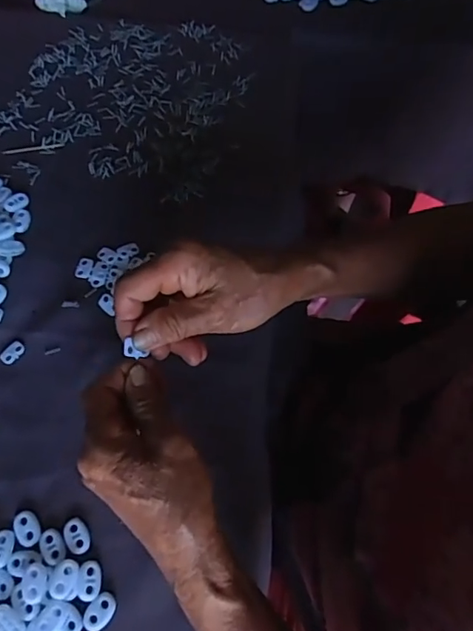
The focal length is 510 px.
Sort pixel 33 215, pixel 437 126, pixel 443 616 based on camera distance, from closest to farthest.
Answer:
pixel 443 616, pixel 33 215, pixel 437 126

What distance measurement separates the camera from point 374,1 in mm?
583

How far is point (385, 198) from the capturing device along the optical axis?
0.81 meters

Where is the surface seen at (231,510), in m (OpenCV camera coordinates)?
(-0.005, 0.138, 0.383)

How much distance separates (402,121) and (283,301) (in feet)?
1.49

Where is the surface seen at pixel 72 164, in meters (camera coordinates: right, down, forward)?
(-0.156, -0.146, 0.466)

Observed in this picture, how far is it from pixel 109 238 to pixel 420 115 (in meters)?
0.45

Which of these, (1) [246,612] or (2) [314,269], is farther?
(2) [314,269]

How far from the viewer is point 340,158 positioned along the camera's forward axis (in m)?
0.70

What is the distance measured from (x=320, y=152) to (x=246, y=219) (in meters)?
0.30

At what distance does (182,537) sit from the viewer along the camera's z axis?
0.27 meters

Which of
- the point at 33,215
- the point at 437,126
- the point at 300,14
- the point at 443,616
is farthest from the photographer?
the point at 437,126

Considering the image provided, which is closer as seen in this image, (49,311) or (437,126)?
(49,311)

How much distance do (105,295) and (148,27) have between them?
1.064 feet

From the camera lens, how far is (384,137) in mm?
670

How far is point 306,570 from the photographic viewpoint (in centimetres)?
39.5

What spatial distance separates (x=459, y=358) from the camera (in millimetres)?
279

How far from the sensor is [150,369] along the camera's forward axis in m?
0.32

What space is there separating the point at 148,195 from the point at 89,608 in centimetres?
32.0

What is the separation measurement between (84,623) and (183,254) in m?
0.24

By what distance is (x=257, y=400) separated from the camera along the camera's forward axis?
0.41 m

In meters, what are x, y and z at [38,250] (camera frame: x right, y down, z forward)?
(-0.171, -0.058, 0.429)

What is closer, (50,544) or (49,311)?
(50,544)
